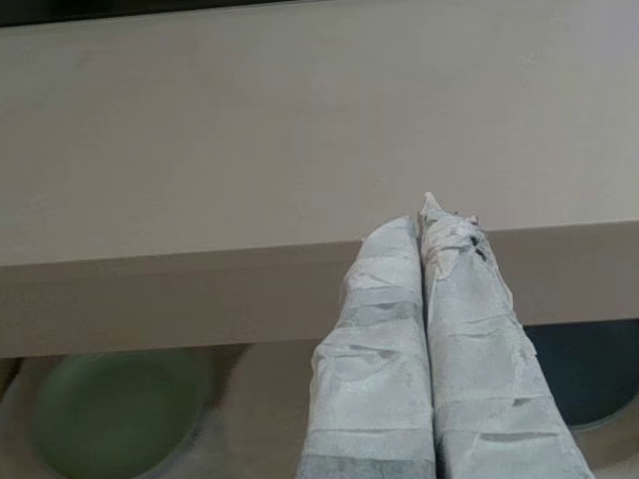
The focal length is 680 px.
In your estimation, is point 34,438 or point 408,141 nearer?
point 408,141

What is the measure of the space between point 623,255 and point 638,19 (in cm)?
20.4

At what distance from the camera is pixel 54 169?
424 mm

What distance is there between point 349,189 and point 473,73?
13.1 cm

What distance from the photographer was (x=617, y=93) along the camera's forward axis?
40.7 cm

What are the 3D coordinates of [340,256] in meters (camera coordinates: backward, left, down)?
(-0.355, -0.012, 0.009)

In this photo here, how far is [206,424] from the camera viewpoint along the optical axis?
2.477 ft

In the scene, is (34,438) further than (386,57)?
Yes

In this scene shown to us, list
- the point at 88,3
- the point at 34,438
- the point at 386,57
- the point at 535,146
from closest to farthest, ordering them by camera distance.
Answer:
1. the point at 535,146
2. the point at 386,57
3. the point at 88,3
4. the point at 34,438

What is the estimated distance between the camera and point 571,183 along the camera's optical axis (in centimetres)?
35.8

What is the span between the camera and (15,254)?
37.5cm

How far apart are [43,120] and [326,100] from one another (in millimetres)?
187

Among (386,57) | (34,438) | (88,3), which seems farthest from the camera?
(34,438)

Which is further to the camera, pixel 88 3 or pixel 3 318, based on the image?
pixel 88 3

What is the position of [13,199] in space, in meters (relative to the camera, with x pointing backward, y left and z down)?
(-0.408, 0.177, -0.023)

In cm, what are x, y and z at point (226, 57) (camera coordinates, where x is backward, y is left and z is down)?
(-48.6, 6.4, -12.6)

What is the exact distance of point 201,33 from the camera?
51.3cm

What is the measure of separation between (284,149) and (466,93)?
12.0 centimetres

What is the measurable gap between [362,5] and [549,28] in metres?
0.137

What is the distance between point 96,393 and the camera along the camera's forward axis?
2.620 ft

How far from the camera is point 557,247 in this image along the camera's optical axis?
34.6cm

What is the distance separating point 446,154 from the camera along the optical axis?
15.26 inches

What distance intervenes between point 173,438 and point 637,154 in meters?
0.568
